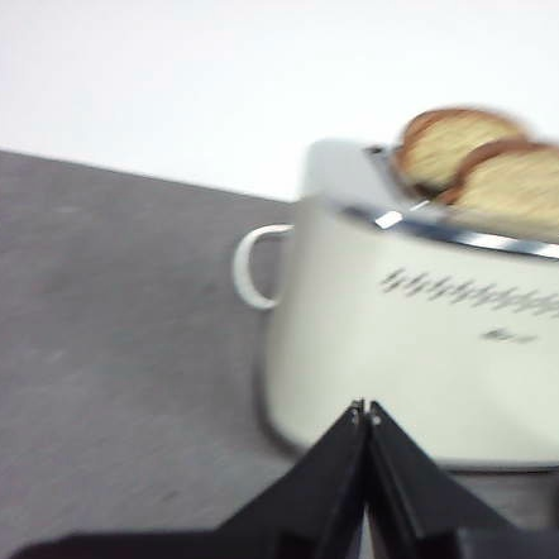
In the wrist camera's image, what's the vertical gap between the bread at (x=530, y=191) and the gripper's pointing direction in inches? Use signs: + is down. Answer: -0.6
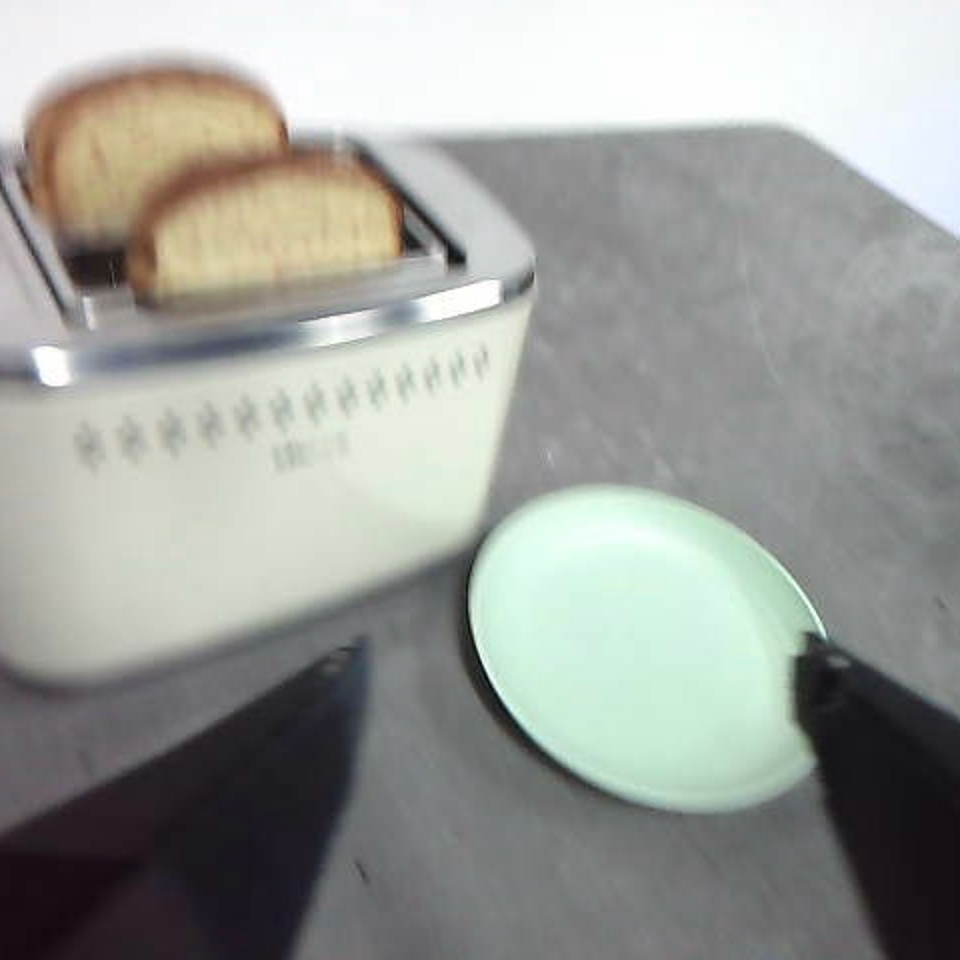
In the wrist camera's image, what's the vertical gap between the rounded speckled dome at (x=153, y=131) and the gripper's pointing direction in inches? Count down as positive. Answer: -3.0
